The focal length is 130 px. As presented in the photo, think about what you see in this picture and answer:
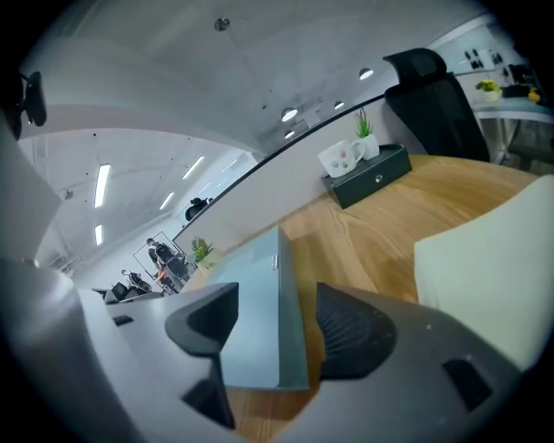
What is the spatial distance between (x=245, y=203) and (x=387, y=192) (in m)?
0.511

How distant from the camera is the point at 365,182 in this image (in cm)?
29.0

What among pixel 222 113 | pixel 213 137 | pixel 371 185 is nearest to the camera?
pixel 371 185

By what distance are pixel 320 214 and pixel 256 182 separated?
0.957 ft

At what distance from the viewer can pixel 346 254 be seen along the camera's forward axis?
0.206 metres

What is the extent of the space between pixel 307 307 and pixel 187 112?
2318 millimetres

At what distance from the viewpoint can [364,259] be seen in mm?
175

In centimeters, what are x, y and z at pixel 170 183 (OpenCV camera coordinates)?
(-411.2, -135.8, 421.0)

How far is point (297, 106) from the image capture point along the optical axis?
4.032m

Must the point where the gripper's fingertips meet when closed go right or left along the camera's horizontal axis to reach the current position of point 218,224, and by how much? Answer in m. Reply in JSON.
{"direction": "left", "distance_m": 0.282}

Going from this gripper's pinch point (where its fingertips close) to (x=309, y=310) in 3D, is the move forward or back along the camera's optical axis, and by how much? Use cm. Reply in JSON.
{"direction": "forward", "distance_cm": 5.5}

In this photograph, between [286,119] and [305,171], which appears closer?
[305,171]

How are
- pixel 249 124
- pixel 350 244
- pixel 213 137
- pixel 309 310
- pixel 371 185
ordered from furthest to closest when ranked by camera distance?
1. pixel 249 124
2. pixel 213 137
3. pixel 371 185
4. pixel 350 244
5. pixel 309 310

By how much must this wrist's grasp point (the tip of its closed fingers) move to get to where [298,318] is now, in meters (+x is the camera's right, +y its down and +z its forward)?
(0.037, 0.083, 0.044)

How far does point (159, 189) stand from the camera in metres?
4.029

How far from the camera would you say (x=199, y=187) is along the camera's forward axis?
15.850 ft

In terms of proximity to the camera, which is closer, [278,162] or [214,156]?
[278,162]

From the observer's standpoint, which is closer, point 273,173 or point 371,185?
point 371,185

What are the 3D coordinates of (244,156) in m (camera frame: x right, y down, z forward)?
(-1.186, -2.334, 4.538)

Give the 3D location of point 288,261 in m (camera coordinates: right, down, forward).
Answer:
(0.024, 0.084, 0.246)

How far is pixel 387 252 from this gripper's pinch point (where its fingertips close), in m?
0.179

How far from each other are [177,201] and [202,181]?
1.445m

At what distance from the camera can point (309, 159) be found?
47.4 cm

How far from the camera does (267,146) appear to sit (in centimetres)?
558.7

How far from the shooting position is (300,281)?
0.219 meters

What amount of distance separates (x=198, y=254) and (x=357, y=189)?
58.5 centimetres

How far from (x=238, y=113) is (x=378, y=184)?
4254 millimetres
